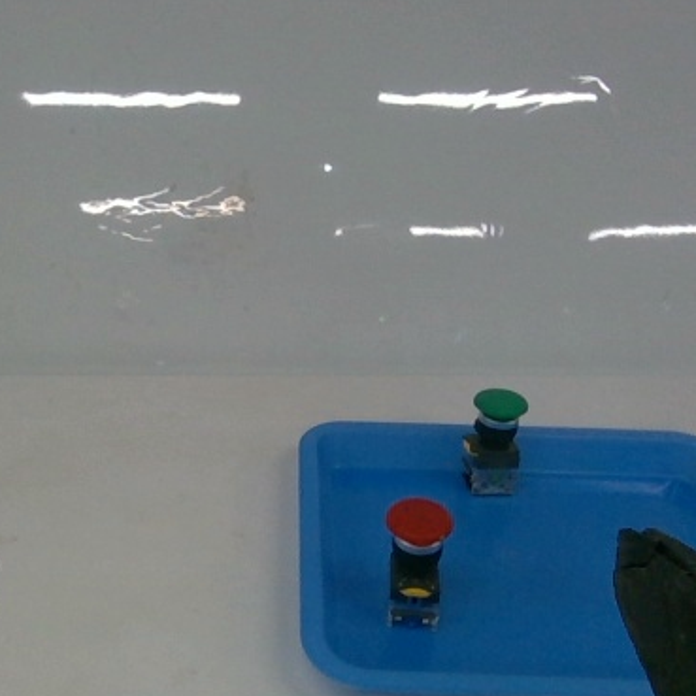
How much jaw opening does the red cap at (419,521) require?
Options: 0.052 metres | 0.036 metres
0.036 metres
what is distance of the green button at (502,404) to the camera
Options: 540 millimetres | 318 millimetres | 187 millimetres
540 millimetres
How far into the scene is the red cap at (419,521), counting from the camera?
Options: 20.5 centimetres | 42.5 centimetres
42.5 centimetres
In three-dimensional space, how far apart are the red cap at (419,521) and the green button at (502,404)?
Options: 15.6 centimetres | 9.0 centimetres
15.6 centimetres
